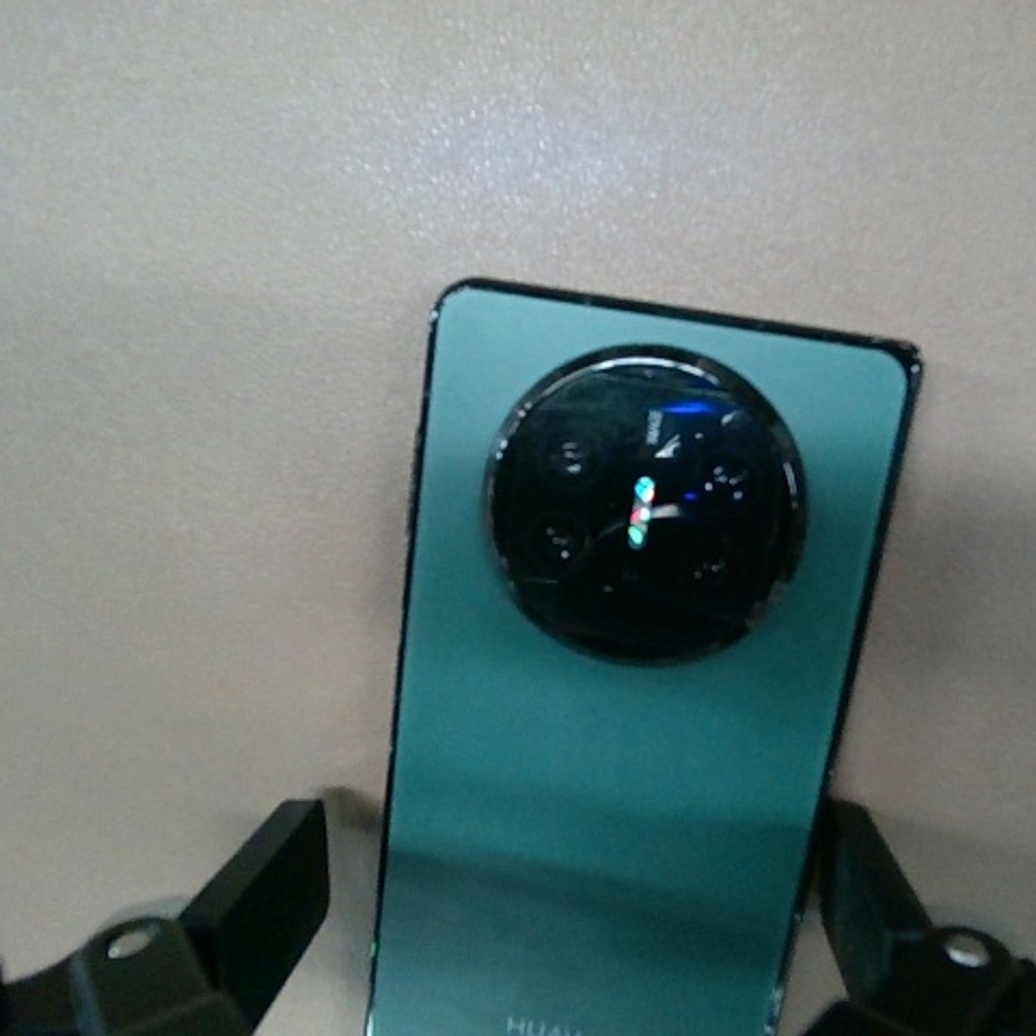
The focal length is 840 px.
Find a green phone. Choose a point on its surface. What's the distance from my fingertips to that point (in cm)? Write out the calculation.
Where the fingertips would meet: at (580, 825), depth ≈ 16.4 cm
Green phone: at (657, 484), depth ≈ 11.9 cm
Ahead = object depth - fingertip depth = 11.9 - 16.4 = -4.5 cm
Right of the fingertips ≈ 1.4 cm
Down from the fingertips ≈ -6.5 cm
Distance = sqrt(ahead^2 + right^2 + down^2) = sqrt((-4.5)^2 + 1.4^2 + (-6.5)^2) = 8.0 cm
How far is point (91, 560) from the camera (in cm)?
14.5
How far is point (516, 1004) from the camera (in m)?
0.142
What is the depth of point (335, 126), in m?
0.128
